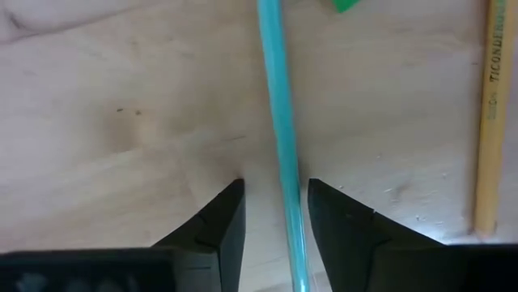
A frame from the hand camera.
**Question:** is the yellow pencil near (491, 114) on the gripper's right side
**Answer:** Yes

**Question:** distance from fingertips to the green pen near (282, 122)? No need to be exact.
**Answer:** 1 inch

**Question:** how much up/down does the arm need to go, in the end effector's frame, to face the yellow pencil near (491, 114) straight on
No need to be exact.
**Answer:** 1 inch up

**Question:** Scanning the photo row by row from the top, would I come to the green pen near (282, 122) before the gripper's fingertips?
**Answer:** Yes

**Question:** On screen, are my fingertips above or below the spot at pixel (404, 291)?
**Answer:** Above

